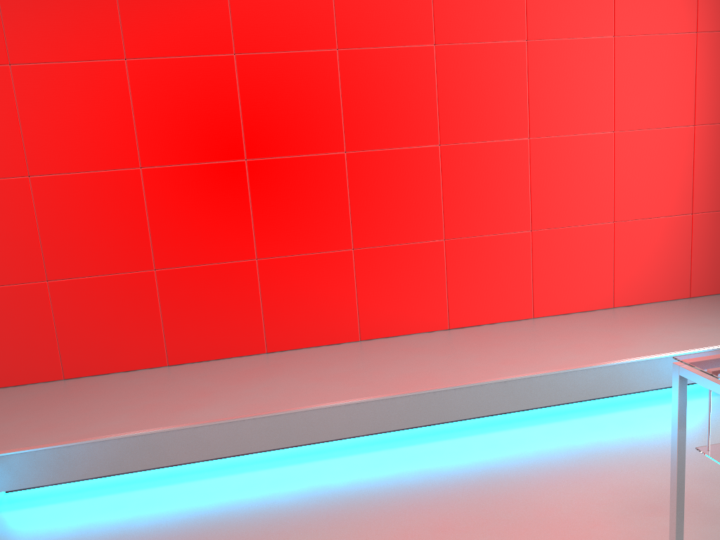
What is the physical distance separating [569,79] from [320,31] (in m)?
1.35

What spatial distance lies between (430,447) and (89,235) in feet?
6.16

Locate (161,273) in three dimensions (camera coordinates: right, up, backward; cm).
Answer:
(-98, -2, -309)

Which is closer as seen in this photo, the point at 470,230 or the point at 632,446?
the point at 632,446

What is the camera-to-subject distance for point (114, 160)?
9.71 ft

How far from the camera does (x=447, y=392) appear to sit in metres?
2.62

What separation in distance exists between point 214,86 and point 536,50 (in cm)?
167

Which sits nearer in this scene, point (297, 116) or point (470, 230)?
point (297, 116)

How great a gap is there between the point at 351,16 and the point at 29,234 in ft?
6.12

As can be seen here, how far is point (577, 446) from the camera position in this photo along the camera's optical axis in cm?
256

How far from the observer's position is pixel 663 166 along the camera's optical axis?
3.52 m

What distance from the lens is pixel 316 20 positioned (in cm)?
303

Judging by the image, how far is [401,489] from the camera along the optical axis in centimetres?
233

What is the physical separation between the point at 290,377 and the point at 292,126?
4.01 ft

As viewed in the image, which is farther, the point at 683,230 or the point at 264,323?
the point at 683,230

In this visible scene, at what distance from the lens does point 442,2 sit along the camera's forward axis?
3.13 metres

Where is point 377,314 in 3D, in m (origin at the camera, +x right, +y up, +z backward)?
(0.09, -0.24, -3.34)

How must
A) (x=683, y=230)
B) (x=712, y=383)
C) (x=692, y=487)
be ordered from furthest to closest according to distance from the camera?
(x=683, y=230)
(x=692, y=487)
(x=712, y=383)

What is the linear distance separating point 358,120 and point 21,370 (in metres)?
2.06

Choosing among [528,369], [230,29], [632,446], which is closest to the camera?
[632,446]

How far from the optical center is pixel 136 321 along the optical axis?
3108 millimetres

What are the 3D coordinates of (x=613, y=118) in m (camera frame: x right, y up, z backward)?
(1.39, 0.83, -3.41)

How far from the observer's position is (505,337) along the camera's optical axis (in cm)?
322
